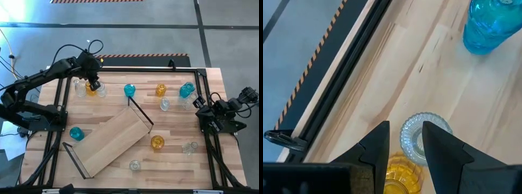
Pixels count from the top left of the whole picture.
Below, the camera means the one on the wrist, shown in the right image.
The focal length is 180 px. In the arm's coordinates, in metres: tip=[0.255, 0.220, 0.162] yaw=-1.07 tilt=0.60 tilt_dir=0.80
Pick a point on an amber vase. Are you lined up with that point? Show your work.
Amber vase: at (398, 171)
Going straight down, the gripper lands at: (421, 134)
Gap right in the picture ≈ -0.021 m
Gap up in the picture ≈ -0.041 m
Picture right, in the arm's axes = (cos(yaw), sin(yaw)) = (cos(-1.07), sin(-1.07)) = (0.480, -0.877)
Picture up, in the arm's axes = (-sin(yaw), cos(yaw)) = (0.877, 0.480)
Move = gap right * picture right + gap up * picture up = -0.021 * (0.480, -0.877) + (-0.041) * (0.877, 0.480) = (-0.046, -0.001) m
Target = tip + move = (0.255, 0.220) + (-0.046, -0.001) = (0.209, 0.219) m
Distance to move = sqrt((-0.046)^2 + (-0.001)^2) = 0.046 m
Lined up (within 0.02 m)? 0.046 >= 0.02, so no
